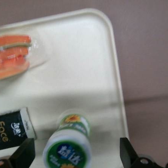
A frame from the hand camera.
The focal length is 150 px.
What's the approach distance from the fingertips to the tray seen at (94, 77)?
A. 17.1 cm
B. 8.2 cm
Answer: B
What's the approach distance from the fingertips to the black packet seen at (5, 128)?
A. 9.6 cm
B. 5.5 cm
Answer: B
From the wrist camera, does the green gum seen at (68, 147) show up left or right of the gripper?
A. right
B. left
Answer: B
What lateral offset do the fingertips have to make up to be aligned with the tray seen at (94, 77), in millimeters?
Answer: right by 19 mm
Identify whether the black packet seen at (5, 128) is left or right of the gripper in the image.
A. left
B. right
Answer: A
